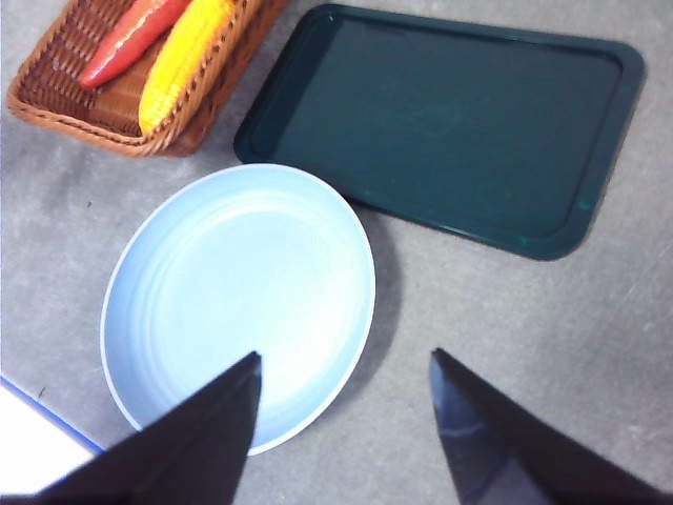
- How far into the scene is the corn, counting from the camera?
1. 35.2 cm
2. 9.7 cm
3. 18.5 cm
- 1.
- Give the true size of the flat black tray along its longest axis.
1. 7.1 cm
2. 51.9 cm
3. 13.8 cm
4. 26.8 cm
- 4.
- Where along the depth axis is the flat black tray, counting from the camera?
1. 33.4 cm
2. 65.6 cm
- 1.
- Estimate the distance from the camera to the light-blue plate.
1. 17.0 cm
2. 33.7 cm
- 2.
